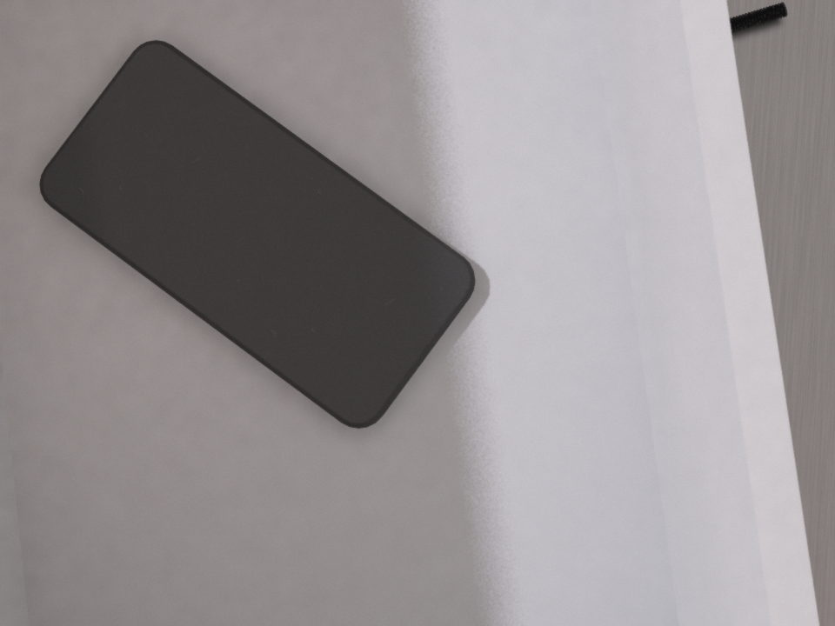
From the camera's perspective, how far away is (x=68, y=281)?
2.092 ft

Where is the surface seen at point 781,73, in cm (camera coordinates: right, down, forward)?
(13.7, -9.0, 63.7)

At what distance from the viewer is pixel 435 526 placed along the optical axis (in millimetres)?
623

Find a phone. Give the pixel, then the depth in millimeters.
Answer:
[257, 234], 628 millimeters

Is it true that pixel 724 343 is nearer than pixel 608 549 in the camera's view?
Yes

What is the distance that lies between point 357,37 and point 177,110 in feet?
0.241

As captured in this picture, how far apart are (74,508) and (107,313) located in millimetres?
74

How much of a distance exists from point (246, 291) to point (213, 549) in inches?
3.78

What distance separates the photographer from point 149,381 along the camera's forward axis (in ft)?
2.077

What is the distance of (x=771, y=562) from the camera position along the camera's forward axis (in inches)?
15.90

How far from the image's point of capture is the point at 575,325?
0.628m

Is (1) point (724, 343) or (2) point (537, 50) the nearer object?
(1) point (724, 343)

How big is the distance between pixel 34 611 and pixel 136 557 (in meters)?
0.043

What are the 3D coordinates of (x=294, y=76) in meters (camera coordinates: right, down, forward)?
(-0.047, -0.090, 0.642)

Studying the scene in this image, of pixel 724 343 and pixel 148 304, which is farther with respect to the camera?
pixel 148 304

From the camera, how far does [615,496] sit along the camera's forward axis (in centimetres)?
62.2

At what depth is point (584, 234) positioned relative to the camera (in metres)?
0.632

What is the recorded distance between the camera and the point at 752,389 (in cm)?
40.8
